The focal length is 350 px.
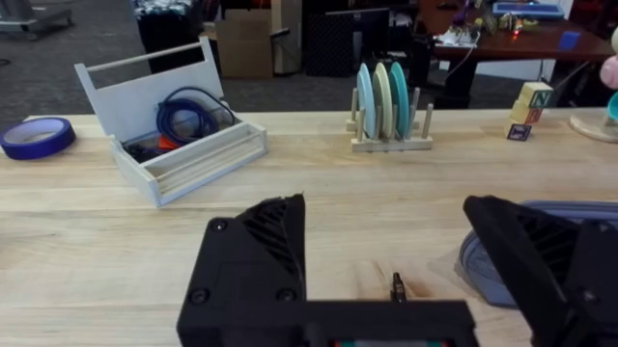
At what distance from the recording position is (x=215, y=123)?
54.3 centimetres

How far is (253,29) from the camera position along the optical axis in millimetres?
2964

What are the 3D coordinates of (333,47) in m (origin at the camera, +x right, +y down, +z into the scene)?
(0.239, -1.133, 3.076)

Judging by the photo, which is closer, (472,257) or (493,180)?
(472,257)

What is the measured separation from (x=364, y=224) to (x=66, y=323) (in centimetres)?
31.2

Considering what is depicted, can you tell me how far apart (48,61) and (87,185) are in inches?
161.62

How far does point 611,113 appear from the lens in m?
0.56

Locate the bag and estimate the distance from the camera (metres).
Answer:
[485,272], 0.328 metres

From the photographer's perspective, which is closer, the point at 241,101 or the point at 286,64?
the point at 241,101

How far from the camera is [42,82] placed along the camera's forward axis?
3180mm

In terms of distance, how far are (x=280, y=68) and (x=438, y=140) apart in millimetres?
2833

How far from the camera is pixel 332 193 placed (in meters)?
0.47

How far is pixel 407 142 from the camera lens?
542 millimetres

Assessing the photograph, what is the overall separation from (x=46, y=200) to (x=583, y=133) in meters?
0.81

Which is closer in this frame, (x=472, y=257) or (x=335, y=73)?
(x=472, y=257)

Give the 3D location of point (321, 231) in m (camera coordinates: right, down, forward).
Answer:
(0.017, 0.064, 0.408)

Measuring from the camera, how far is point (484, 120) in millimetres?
628

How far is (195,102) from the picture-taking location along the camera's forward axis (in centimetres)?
52.5
